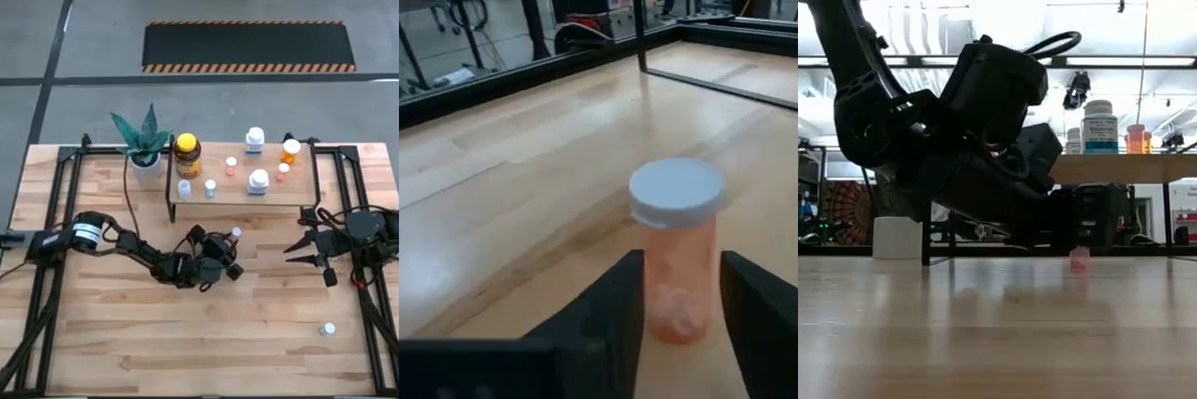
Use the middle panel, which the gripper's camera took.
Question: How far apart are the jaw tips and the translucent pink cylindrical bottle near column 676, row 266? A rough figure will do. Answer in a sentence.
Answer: Distance from the claw tips to the translucent pink cylindrical bottle near column 676, row 266 is estimated at 1 centimetre.

